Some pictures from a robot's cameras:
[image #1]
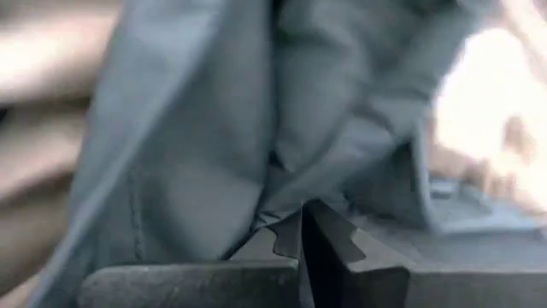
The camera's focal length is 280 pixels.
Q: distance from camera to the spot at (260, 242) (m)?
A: About 0.065 m
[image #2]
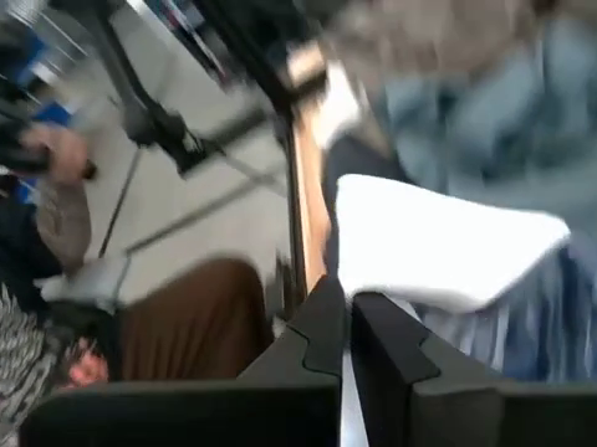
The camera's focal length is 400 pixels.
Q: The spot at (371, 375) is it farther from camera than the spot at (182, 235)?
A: No
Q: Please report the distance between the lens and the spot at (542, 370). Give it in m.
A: About 0.209 m
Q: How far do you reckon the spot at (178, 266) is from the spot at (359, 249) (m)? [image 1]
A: About 0.043 m
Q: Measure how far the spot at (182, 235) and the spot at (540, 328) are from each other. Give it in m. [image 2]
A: About 2.056 m
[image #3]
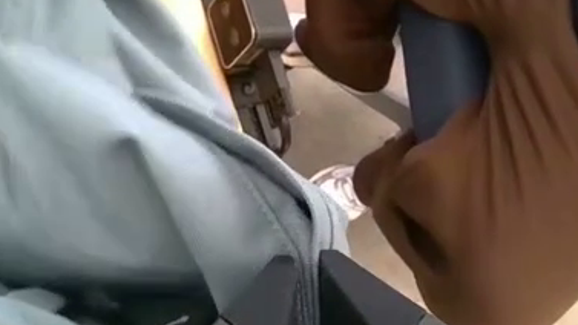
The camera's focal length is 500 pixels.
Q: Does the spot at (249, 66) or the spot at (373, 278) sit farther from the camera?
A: The spot at (249, 66)
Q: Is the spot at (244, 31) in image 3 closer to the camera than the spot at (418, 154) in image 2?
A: Yes
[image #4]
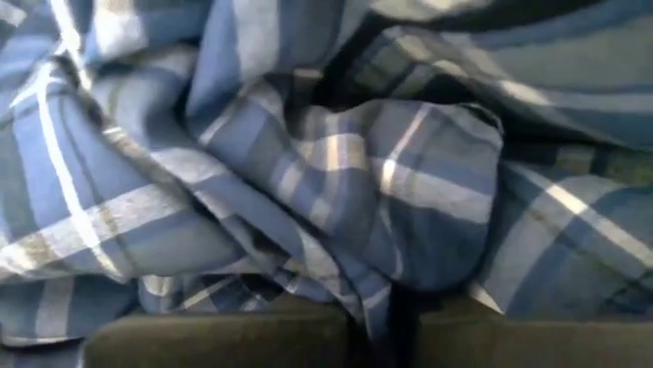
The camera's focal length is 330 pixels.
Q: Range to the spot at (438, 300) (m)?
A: About 0.062 m
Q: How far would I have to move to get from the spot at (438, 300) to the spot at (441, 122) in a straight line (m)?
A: About 0.039 m
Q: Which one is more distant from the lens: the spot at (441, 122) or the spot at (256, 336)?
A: The spot at (441, 122)
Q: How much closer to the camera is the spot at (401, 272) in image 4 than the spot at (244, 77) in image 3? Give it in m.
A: 0.232 m
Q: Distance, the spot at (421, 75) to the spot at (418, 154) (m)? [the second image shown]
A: About 0.114 m
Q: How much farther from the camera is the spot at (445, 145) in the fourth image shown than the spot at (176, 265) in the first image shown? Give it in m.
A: 0.038 m
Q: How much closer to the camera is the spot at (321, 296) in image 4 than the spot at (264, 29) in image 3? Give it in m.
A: 0.225 m
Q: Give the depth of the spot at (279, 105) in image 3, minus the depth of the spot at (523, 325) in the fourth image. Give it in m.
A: 0.264 m
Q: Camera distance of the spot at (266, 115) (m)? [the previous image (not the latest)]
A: About 0.304 m
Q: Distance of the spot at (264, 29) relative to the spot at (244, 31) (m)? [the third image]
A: About 0.011 m
